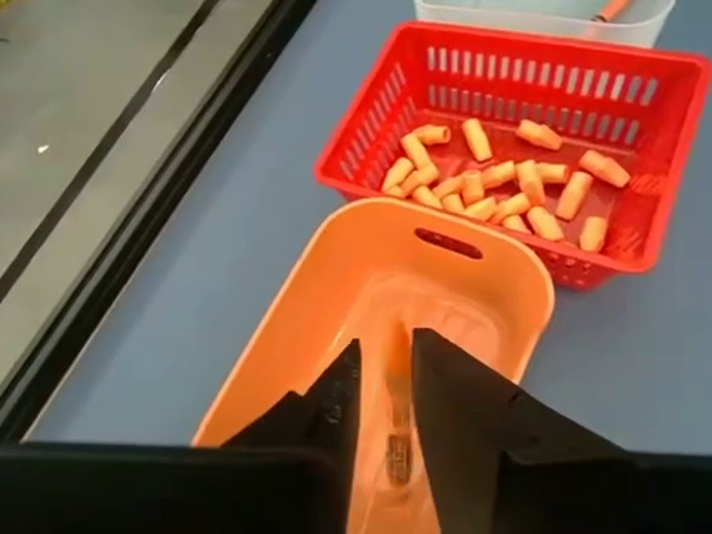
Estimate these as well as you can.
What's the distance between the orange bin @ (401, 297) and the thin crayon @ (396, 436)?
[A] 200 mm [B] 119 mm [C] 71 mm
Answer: [C] 71 mm
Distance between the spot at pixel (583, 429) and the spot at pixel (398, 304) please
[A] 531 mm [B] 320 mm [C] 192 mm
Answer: [C] 192 mm
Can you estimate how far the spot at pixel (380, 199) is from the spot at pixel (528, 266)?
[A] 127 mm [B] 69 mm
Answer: [B] 69 mm
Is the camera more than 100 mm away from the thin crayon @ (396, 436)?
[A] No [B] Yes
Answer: [B] Yes
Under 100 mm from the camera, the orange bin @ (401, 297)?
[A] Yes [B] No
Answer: [B] No
